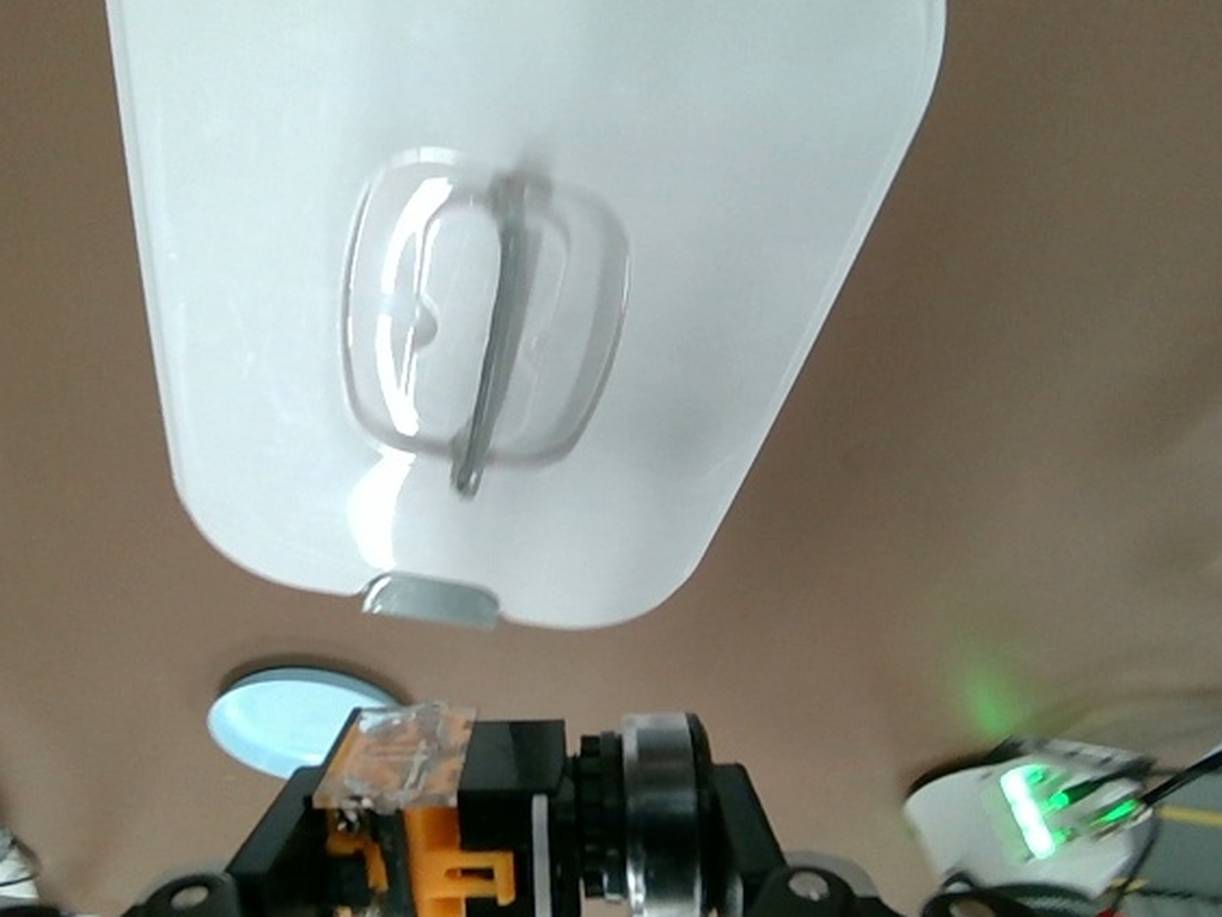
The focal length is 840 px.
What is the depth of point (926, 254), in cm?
44.6
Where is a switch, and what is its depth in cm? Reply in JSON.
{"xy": [505, 837], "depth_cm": 13.1}
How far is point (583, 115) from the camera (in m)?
0.247
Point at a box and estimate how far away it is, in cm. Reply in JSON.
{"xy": [744, 226], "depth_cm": 27.3}
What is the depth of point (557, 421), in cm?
33.0
